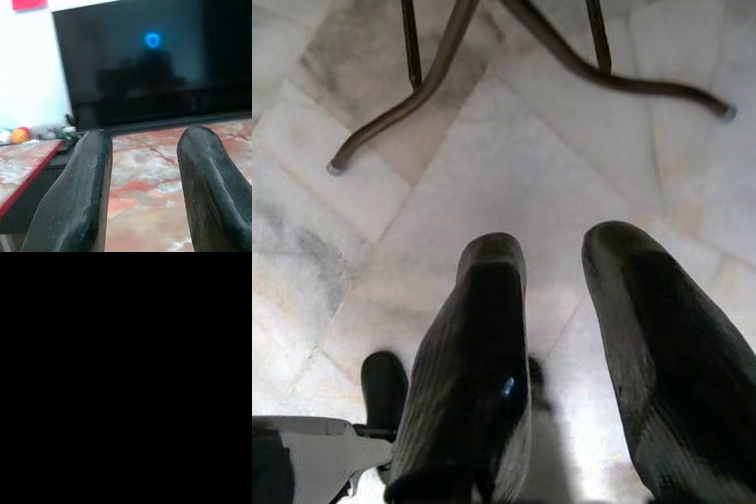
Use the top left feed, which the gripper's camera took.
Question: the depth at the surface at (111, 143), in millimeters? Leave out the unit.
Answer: 94

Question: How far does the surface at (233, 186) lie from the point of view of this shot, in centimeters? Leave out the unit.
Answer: 6.4

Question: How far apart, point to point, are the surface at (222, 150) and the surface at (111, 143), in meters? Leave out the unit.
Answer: 0.039

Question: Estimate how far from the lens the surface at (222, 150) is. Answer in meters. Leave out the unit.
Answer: 0.080

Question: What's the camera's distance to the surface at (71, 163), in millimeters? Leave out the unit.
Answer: 75

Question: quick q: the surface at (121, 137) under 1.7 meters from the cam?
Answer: yes

